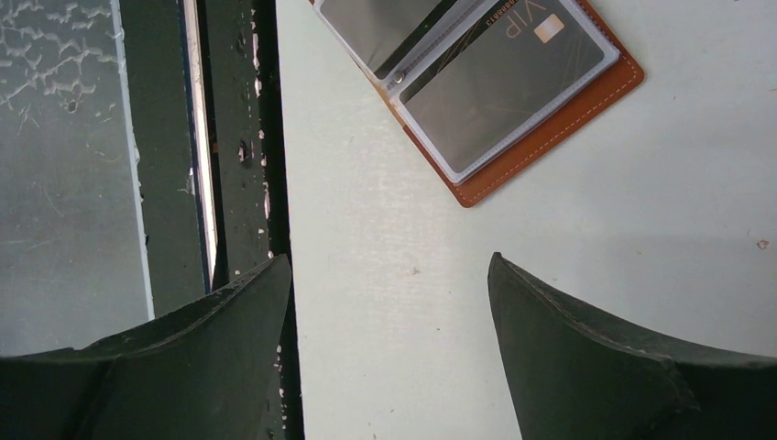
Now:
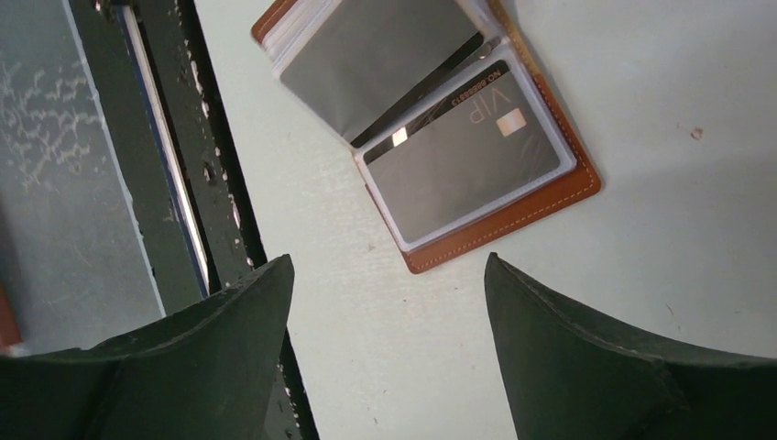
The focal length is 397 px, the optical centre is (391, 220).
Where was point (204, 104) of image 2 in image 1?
[258, 82]
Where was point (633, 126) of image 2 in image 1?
[706, 222]
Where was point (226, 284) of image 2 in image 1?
[235, 272]
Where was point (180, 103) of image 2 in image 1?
[227, 72]
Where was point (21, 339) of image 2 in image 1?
out of view
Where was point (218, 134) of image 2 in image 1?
[266, 115]
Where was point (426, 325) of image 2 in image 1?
[454, 356]
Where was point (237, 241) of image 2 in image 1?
[261, 231]
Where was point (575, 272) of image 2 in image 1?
hidden
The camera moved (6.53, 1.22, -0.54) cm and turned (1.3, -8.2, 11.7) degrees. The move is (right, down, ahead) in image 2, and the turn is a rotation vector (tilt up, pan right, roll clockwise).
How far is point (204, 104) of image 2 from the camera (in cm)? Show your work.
Same point in image 1: (258, 82)
Lens distortion: small
Without the rotation = (258, 82) rotated by (-1.3, 8.2, -11.7) degrees = (296, 120)
Parallax in x = 296 − 204 = 92 px
Pixels from centre = 296 − 391 = -95 px
Depth = (focal length × move right − pixels from centre × move ahead) ÷ parallax = (397 × 6.53 − (-95) × (-0.54)) ÷ 92 = (2592.41 − 51.3) ÷ 92 = 2541.11 ÷ 92 = 27.6 cm
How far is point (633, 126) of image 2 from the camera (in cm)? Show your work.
Same point in image 1: (706, 222)
Lens distortion: small
Without the rotation = (706, 222) rotated by (-1.3, 8.2, -11.7) degrees = (804, 153)
Parallax in x = 804 − 633 = 171 px
Pixels from centre = 804 − 391 = 413 px
Depth = (focal length × move right − pixels from centre × move ahead) ÷ parallax = (397 × 6.53 − 413 × (-0.54)) ÷ 171 = (2592.41 − (-223.02)) ÷ 171 = 2815.43 ÷ 171 = 16.5 cm
